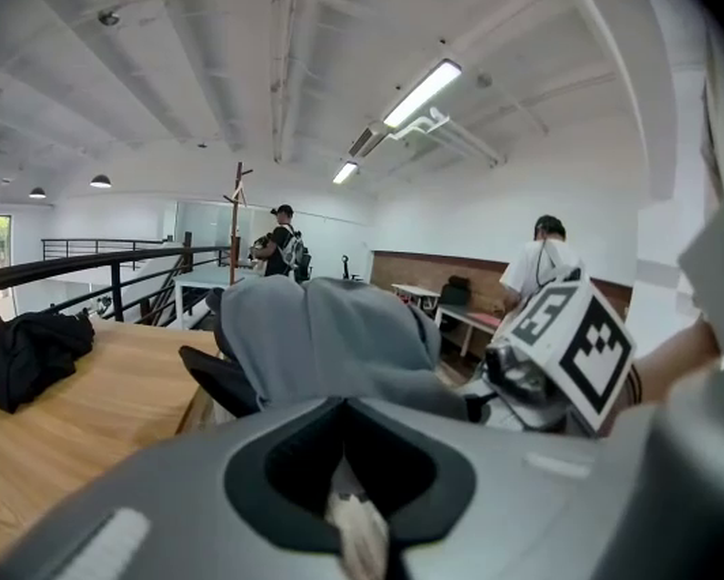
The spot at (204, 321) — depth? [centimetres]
236.7 centimetres.
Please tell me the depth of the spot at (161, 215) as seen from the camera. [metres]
3.991 metres.
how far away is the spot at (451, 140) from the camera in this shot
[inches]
89.5 inches.
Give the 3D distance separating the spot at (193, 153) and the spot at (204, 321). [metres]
4.922 metres.
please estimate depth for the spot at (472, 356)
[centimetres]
290.0 centimetres.
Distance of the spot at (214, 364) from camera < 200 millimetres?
No.
